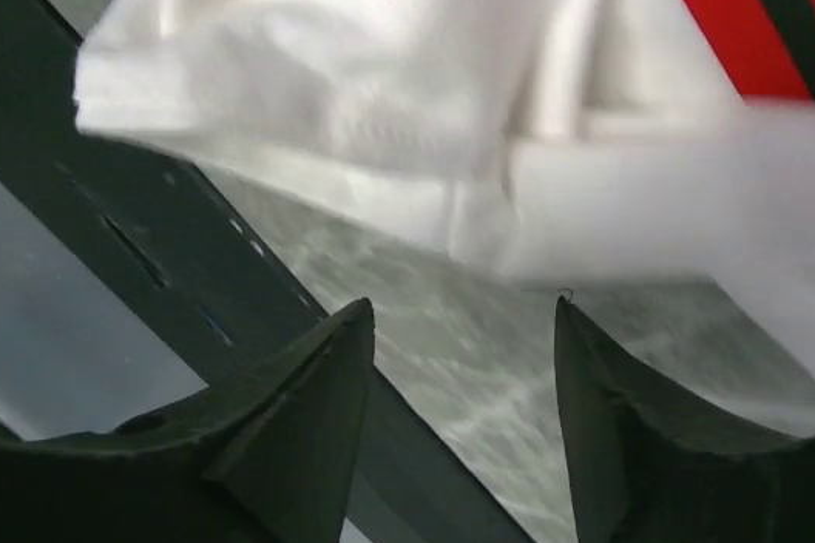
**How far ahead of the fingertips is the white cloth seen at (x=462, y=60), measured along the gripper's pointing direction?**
0.018 m

